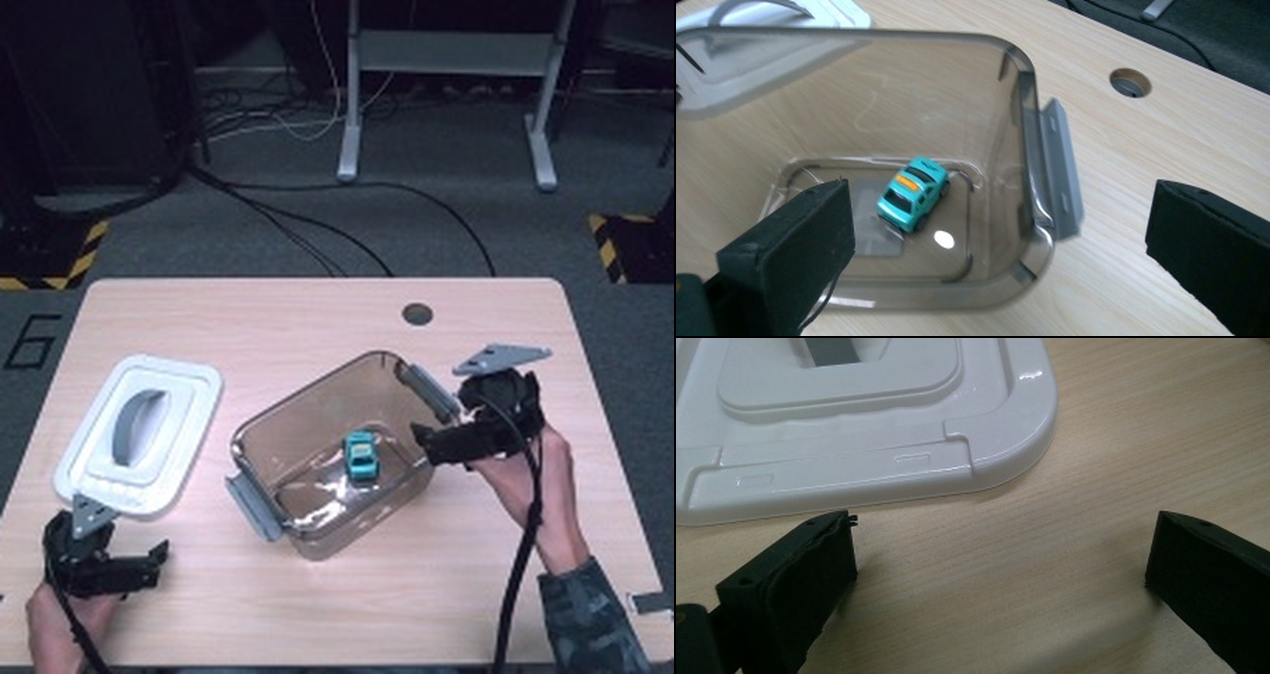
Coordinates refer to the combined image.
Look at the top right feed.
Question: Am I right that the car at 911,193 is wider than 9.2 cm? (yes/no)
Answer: no

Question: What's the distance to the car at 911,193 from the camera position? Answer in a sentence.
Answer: That's 24.8 cm.

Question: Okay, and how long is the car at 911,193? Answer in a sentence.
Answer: I'd put the car at 911,193 at 6.5 cm.

